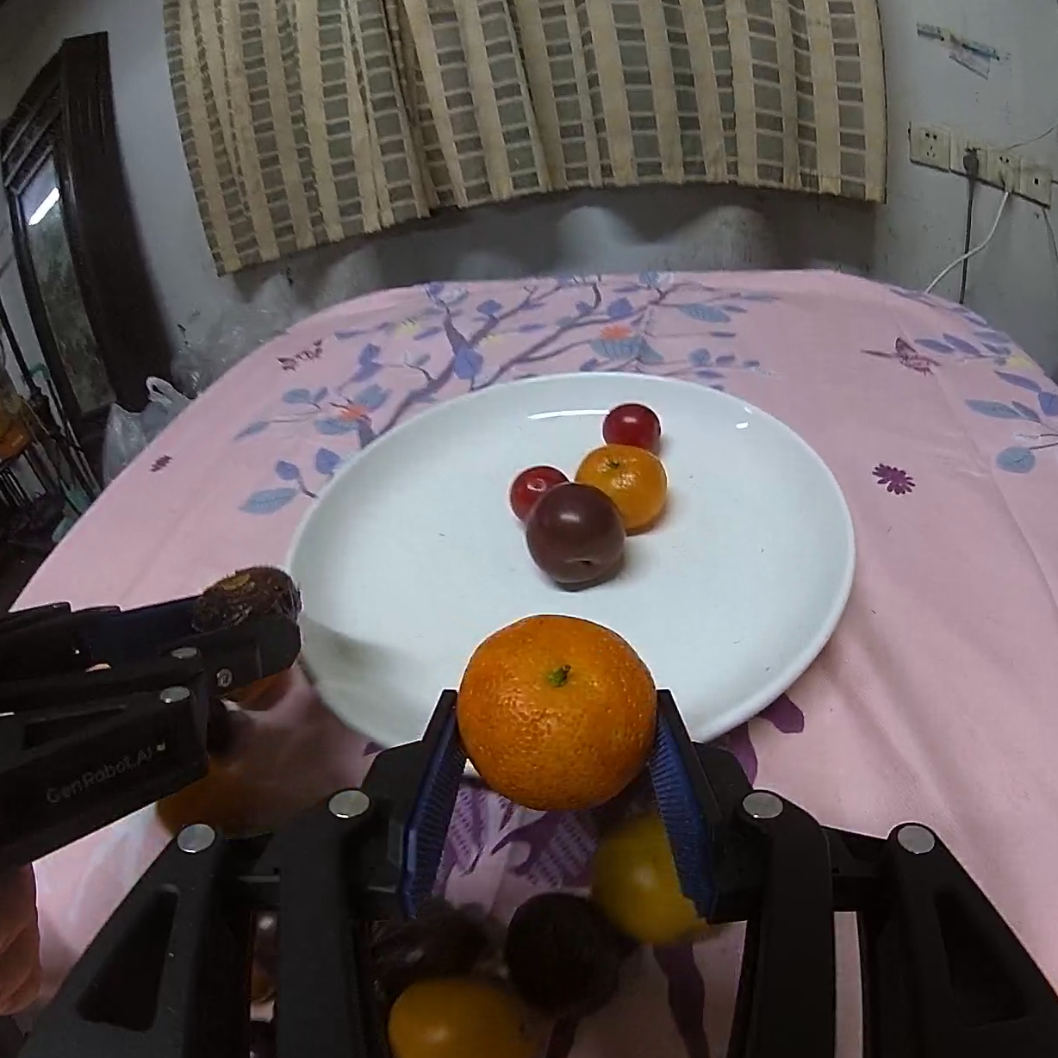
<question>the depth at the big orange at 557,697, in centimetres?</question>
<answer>10.0 centimetres.</answer>
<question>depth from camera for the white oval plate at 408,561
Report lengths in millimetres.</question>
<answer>258 millimetres.</answer>
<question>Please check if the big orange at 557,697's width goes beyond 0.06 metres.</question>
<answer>No.</answer>
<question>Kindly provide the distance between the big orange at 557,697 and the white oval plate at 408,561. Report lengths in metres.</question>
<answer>0.177 metres.</answer>
